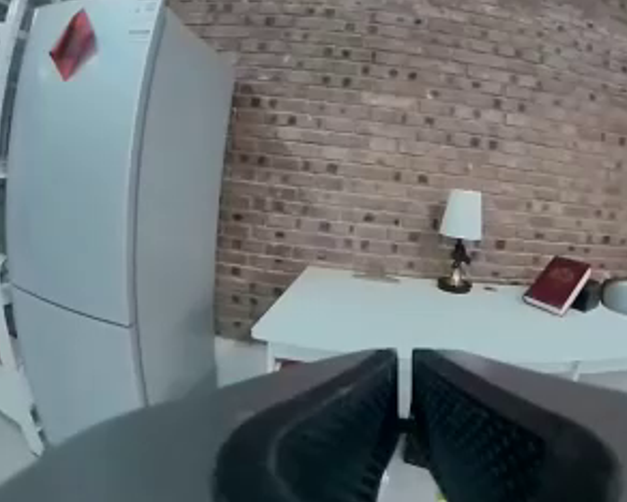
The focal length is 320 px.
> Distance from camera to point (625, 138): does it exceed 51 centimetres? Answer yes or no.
Yes
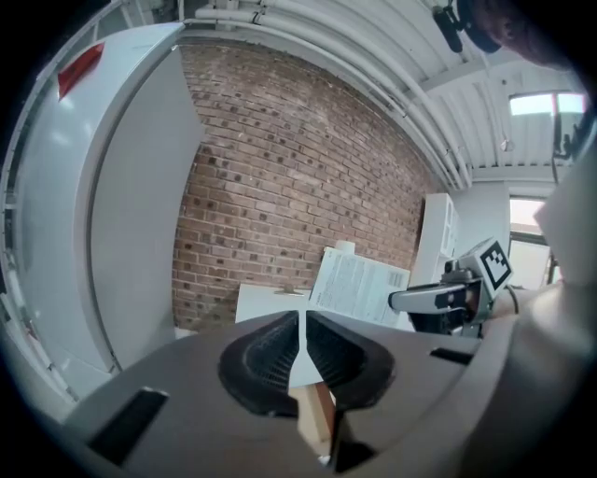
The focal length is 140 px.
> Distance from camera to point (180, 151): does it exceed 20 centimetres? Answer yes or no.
Yes
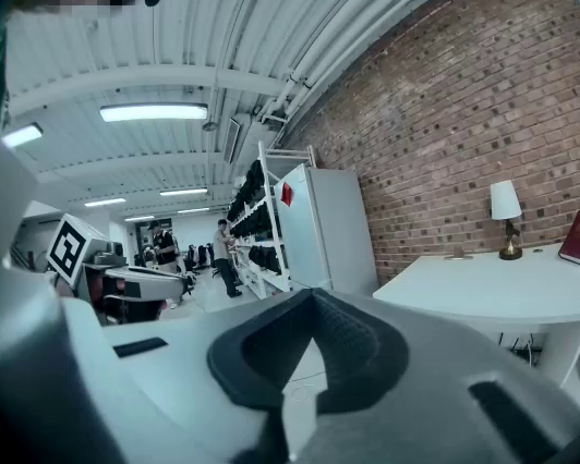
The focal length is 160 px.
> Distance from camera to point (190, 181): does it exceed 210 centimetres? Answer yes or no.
Yes
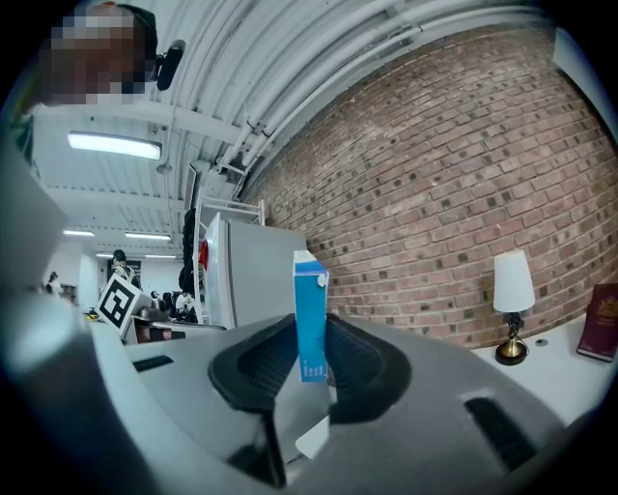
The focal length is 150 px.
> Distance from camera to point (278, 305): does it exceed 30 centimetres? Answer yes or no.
Yes
